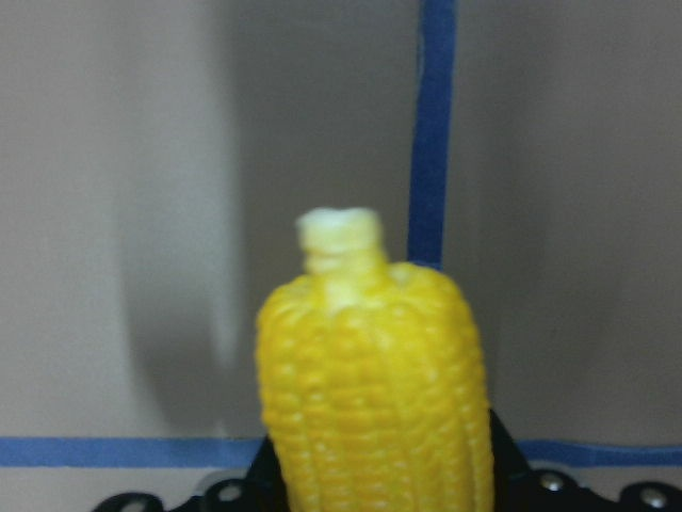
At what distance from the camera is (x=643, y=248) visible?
0.474 feet

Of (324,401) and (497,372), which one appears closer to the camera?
(324,401)

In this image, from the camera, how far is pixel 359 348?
0.107 m

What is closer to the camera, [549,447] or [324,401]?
[324,401]

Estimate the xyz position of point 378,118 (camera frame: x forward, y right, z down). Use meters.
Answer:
(0.134, 0.009, -0.038)

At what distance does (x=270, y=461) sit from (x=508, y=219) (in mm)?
92

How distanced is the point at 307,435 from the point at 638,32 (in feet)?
0.444

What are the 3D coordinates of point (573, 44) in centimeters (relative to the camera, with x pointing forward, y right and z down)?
(13.3, 6.2, -5.7)

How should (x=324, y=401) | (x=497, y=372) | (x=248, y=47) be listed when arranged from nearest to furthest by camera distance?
1. (x=324, y=401)
2. (x=248, y=47)
3. (x=497, y=372)

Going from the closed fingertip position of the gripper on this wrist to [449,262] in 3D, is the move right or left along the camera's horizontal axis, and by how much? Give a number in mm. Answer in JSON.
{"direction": "right", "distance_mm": 18}

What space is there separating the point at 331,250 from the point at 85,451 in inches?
4.02

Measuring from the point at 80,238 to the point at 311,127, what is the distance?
2.80 inches

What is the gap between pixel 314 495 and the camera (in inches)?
4.44

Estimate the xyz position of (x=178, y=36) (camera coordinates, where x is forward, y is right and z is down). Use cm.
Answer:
(12.8, -4.3, -5.7)

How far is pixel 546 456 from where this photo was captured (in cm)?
15.6

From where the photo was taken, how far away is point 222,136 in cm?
13.3

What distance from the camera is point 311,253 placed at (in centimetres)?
12.2

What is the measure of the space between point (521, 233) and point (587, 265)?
0.022 m

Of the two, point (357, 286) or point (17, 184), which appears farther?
point (17, 184)

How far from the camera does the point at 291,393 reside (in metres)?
0.111

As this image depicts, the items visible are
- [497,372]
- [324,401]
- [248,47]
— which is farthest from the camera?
[497,372]

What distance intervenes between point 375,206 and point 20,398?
0.390 feet

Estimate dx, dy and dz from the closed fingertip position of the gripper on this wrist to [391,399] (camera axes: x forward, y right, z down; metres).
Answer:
(-0.053, -0.002, -0.027)

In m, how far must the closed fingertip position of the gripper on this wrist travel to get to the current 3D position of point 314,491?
0.051

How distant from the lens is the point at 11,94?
5.09 inches

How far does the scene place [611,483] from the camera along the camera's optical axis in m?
0.159
